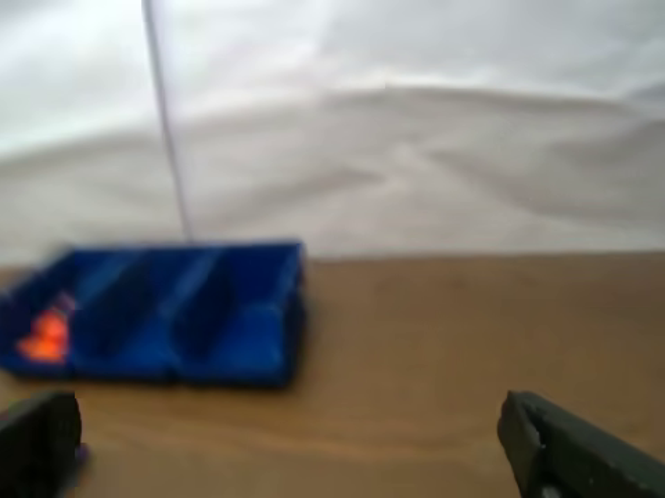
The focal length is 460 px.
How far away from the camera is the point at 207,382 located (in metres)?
0.397

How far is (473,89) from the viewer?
523 millimetres

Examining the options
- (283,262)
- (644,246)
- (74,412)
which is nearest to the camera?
(74,412)

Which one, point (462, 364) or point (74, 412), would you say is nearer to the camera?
point (74, 412)

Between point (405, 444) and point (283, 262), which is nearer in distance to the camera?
point (405, 444)

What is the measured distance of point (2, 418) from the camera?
2.83 inches

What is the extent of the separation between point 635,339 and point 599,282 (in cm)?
10.4

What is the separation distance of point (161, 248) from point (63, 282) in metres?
0.121

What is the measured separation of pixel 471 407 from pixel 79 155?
22.76 inches

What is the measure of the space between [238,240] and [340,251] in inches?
5.58

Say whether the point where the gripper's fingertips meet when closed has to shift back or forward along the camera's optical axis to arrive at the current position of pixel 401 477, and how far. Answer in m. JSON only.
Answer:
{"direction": "forward", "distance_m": 0.206}

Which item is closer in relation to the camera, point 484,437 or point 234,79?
point 484,437

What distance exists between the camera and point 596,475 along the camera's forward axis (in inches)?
2.89

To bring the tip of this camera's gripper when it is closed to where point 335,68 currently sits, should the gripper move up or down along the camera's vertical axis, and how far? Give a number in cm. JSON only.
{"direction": "up", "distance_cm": 24.1}

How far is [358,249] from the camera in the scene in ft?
2.019

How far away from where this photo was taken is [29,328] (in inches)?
17.24

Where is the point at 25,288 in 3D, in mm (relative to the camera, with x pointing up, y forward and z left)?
(-40, 438, 314)

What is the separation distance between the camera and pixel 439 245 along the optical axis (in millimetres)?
602

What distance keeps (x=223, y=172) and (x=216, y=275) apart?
0.623ft

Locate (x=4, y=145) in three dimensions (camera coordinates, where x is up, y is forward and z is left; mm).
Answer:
(149, 611, 470)

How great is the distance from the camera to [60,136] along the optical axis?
59.6 centimetres

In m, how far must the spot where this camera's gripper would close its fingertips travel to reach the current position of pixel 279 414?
0.283

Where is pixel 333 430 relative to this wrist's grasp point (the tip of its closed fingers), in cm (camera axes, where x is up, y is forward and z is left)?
(-10.6, 24.4, -0.8)

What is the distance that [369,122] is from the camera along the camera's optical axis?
0.548 m

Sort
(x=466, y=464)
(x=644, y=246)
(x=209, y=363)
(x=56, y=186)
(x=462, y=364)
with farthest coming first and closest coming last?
(x=56, y=186), (x=644, y=246), (x=462, y=364), (x=209, y=363), (x=466, y=464)

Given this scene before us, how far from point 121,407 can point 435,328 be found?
0.299 m

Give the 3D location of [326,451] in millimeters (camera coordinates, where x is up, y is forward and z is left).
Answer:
(-146, 325, 5)
